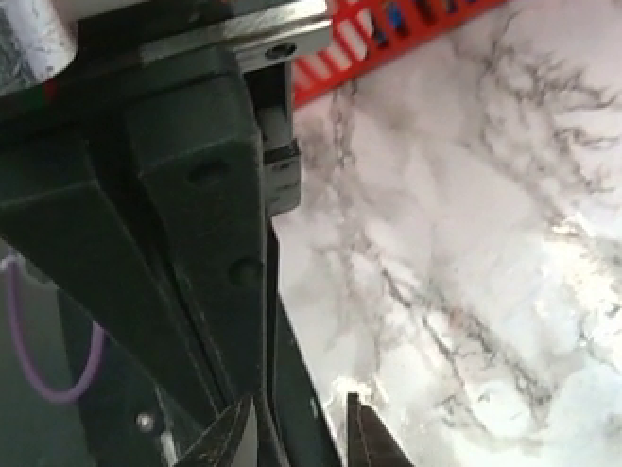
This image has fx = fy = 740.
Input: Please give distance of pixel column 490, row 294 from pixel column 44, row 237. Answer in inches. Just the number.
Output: 12.5
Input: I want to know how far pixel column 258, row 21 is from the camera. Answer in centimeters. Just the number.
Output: 13.7
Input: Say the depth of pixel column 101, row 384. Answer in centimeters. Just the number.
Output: 49.7
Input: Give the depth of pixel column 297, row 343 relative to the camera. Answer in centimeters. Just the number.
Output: 45.0
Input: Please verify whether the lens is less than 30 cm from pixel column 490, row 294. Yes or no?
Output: no
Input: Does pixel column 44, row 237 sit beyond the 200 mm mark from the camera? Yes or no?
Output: no
